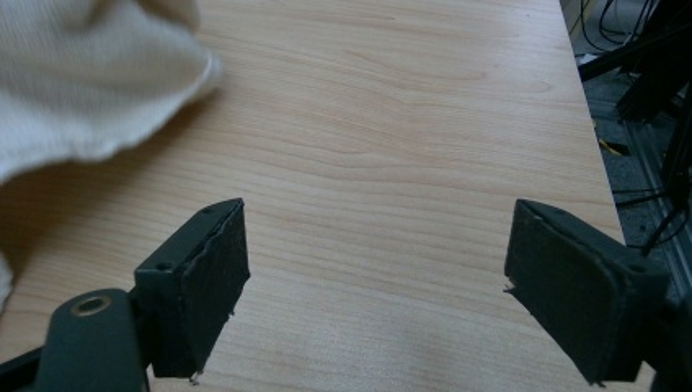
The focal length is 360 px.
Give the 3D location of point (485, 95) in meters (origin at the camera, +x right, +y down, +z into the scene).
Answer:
(0.088, -0.063, 0.222)

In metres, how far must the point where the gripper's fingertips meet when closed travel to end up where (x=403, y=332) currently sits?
0.051

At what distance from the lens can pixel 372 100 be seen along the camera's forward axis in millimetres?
217

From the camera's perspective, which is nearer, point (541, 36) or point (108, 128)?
point (108, 128)

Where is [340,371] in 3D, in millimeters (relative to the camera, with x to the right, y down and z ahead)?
(-2, 62, 125)

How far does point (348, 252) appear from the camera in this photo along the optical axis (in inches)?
6.06

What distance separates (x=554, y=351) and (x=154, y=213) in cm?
17.7

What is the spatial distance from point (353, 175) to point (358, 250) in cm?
4.3

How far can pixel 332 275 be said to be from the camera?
14.7cm

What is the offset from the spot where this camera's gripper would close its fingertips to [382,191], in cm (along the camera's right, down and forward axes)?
(0.9, -0.8, 6.2)

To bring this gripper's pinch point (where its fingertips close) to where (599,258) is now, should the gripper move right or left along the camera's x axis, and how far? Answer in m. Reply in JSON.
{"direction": "right", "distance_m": 0.040}

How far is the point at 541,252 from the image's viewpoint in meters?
0.084

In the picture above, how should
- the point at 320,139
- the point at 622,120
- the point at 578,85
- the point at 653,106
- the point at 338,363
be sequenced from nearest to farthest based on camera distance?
the point at 338,363 → the point at 320,139 → the point at 578,85 → the point at 653,106 → the point at 622,120

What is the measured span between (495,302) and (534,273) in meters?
0.060

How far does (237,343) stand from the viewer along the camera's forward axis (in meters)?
0.130

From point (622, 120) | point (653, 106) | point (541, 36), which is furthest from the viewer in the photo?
point (622, 120)

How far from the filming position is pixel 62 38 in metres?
0.133

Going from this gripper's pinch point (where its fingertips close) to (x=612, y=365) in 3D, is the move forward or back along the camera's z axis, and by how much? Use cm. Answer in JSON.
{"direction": "back", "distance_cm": 4.5}

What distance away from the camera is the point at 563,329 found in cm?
7.8

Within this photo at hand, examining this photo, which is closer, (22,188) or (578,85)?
(22,188)

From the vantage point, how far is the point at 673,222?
91.5cm

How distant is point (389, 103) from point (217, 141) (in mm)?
102

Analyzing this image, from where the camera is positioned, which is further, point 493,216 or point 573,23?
point 573,23

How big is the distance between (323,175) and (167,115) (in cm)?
8.3

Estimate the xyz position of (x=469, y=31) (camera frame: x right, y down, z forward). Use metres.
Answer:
(0.095, -0.125, 0.270)

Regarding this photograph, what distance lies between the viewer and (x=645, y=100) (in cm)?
102.4
